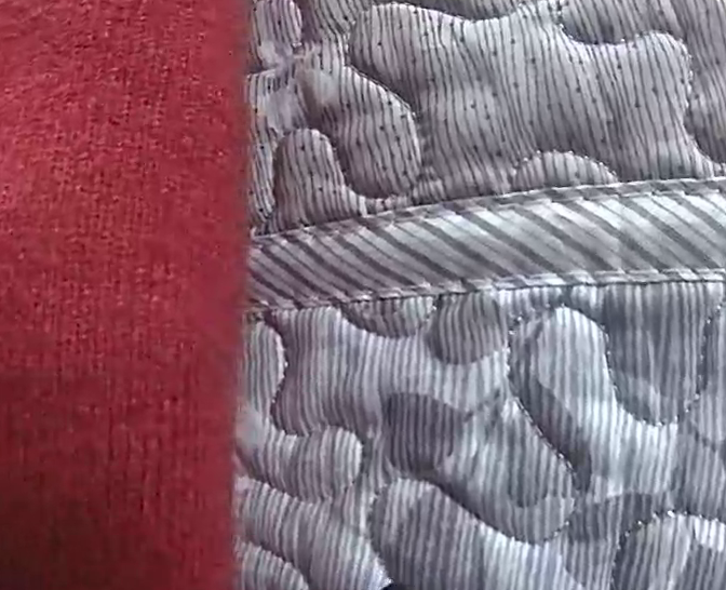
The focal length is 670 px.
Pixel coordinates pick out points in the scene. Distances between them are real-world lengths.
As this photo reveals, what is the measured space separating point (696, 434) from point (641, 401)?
1.2cm

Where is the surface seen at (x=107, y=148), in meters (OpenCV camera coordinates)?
(-0.044, -0.028, 0.113)

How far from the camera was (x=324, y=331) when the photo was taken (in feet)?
0.473

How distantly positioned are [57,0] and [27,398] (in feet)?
0.267

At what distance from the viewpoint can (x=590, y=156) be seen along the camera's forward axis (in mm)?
123

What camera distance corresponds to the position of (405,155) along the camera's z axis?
0.452ft

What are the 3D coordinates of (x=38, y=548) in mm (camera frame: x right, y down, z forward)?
(-53, 41, 96)

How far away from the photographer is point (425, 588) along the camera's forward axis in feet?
0.408

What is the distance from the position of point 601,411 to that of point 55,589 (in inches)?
4.00

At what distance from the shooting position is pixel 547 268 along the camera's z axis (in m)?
0.124

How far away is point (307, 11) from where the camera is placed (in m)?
0.150

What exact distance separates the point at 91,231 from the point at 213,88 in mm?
40

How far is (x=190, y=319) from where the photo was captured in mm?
113

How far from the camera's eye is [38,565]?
96 millimetres

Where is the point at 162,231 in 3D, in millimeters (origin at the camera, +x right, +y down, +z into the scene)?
(-34, -12, 114)

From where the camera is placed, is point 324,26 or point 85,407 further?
point 324,26

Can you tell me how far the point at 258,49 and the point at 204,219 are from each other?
5.8 centimetres

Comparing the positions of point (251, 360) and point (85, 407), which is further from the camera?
point (251, 360)

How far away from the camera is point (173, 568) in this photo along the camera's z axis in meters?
0.102

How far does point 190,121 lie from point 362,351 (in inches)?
2.26

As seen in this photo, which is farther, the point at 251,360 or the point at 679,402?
the point at 251,360
